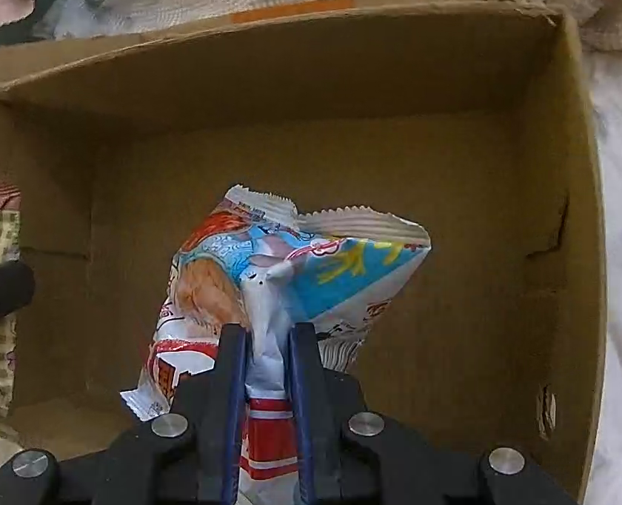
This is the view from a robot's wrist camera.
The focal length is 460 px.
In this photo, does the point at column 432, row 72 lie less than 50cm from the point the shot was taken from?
Yes

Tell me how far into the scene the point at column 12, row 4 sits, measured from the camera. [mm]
389mm

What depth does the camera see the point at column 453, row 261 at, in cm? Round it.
23cm

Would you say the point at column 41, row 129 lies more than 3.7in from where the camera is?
Yes

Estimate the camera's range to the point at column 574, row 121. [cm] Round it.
14cm

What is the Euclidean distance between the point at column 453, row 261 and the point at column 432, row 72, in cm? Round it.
10cm

